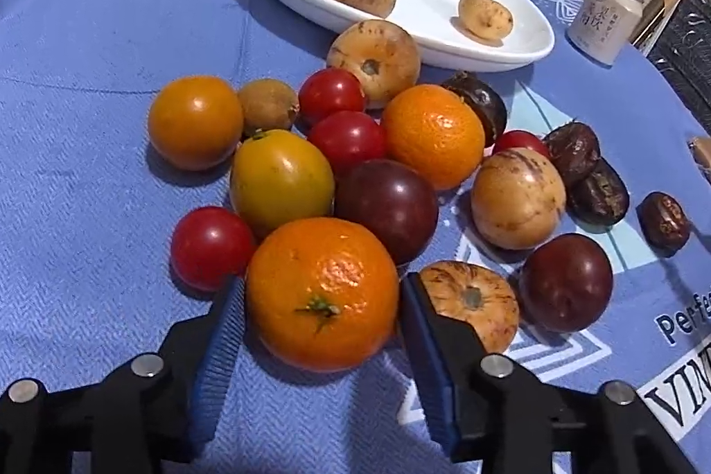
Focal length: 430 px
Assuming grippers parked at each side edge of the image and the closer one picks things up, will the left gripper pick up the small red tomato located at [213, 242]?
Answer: Yes
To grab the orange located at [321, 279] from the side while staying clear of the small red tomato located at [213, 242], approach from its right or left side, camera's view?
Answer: Right
